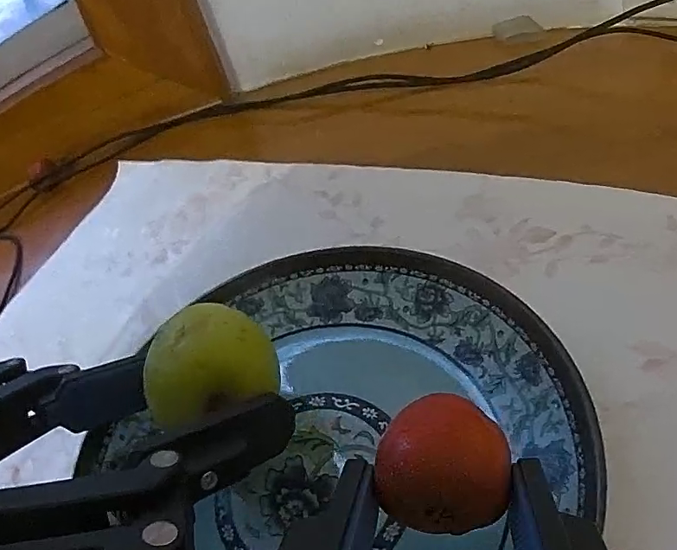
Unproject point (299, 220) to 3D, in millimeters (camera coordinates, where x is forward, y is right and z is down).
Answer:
(269, -20, -28)

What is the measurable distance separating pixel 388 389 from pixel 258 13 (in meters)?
0.341

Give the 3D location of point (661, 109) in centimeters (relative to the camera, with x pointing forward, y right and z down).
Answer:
(26.3, 18.4, -10.5)

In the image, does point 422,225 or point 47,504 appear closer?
point 47,504

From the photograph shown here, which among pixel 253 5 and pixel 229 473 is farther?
pixel 253 5

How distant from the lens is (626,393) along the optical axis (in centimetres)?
14.9

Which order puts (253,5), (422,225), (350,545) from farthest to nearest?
(253,5)
(422,225)
(350,545)

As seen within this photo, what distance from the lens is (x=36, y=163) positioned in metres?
0.439

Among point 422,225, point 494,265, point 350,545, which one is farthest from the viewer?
point 422,225

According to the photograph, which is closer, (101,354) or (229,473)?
(229,473)

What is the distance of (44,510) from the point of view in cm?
9.1

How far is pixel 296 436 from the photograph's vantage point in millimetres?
170

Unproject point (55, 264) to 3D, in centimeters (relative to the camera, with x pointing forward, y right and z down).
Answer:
(32.1, -19.0, -1.3)

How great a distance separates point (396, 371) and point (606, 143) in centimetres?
17.8

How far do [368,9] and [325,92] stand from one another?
0.082m

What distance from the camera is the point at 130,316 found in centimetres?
25.1

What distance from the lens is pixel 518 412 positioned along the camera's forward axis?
0.147m

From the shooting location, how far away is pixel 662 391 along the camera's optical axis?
0.144 metres

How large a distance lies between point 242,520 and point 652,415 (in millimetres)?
134

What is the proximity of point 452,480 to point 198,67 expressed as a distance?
40.0 cm

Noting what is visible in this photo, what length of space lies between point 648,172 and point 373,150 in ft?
0.505

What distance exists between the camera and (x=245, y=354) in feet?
0.507

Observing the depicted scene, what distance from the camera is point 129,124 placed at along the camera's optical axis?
1.436ft
